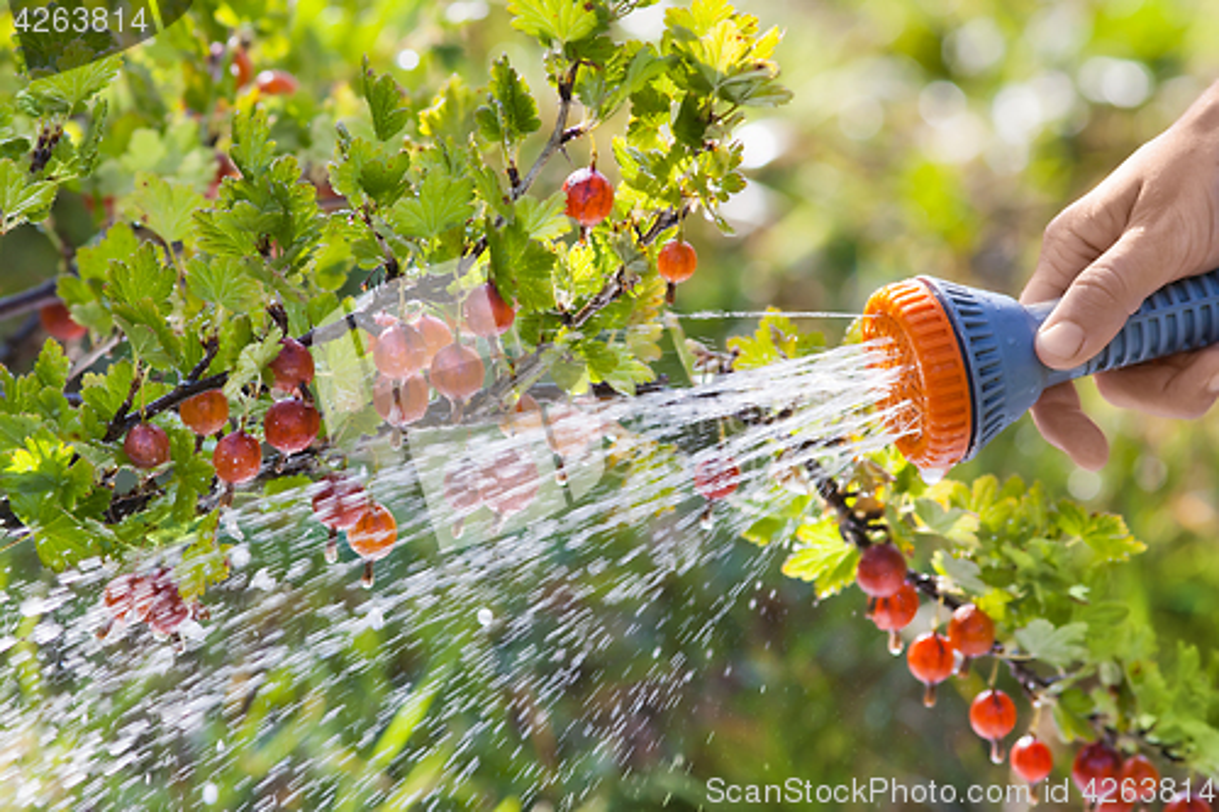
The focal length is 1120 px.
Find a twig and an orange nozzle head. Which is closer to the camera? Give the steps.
Twig: pixel (540, 162), depth ≈ 26.1 cm
Orange nozzle head: pixel (922, 374), depth ≈ 30.4 cm
Compare the depths: 26.1 < 30.4
Closer to the camera: twig
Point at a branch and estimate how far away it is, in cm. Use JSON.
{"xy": [915, 579], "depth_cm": 37.7}
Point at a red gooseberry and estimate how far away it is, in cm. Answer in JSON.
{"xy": [337, 508], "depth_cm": 29.5}
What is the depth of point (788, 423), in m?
0.33
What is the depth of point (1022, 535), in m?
0.37
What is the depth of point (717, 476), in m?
0.34
